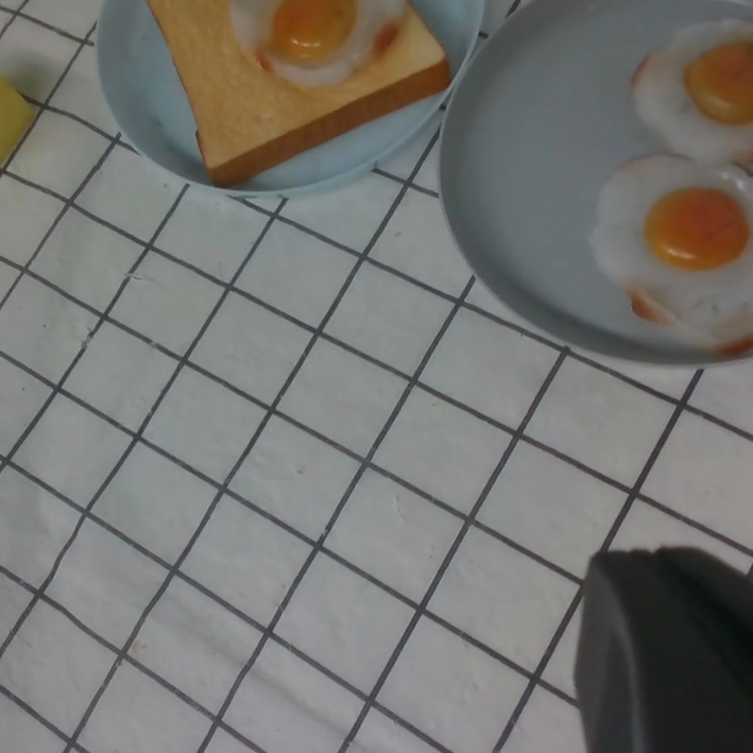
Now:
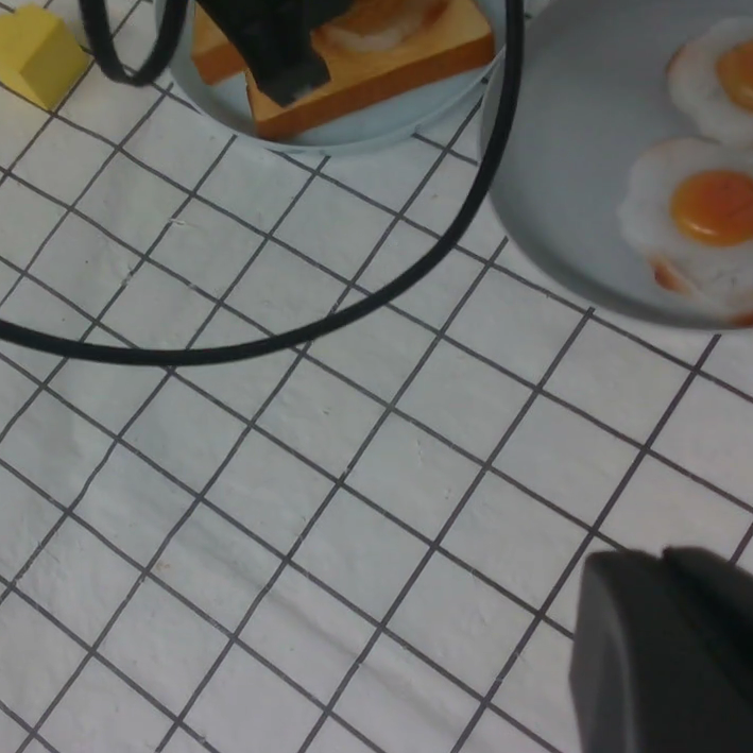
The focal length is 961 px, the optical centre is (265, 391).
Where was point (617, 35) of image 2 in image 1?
[577, 51]
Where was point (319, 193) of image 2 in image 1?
[279, 238]
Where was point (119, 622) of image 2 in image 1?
[98, 710]
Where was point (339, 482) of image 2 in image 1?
[317, 546]
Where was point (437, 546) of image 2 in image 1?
[423, 609]
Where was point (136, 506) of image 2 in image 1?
[109, 583]
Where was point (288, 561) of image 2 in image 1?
[269, 634]
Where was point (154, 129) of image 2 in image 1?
[105, 180]
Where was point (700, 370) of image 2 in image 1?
[686, 404]
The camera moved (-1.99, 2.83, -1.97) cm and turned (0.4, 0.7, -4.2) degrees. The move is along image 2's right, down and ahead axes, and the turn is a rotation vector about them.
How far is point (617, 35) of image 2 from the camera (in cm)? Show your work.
Match in image 1: (577, 51)
Lens distortion: small
With the camera's turn undone = (577, 51) rotated by (-0.4, -0.7, 4.2) degrees = (587, 83)
Disparity in y = 83 - 35 = 48 px
Pixels from centre = 83 - 391 = -308 px
Depth = (focal length · move down - pixels from centre · move ahead) / disparity = (961 · 2.83 - (-308) · (-1.97)) / 48 = (2719.63 - 606.76) / 48 = 2112.87 / 48 = 44.0 cm
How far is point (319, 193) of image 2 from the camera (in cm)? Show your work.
Match in image 1: (279, 238)
Lens distortion: small
With the camera's turn undone = (279, 238) rotated by (-0.4, -0.7, 4.2) degrees = (278, 246)
Disparity in y = 246 - 193 = 53 px
Pixels from centre = 246 - 391 = -145 px
Depth = (focal length · move down - pixels from centre · move ahead) / disparity = (961 · 2.83 - (-145) · (-1.97)) / 53 = (2719.63 - 285.65) / 53 = 2433.98 / 53 = 45.9 cm
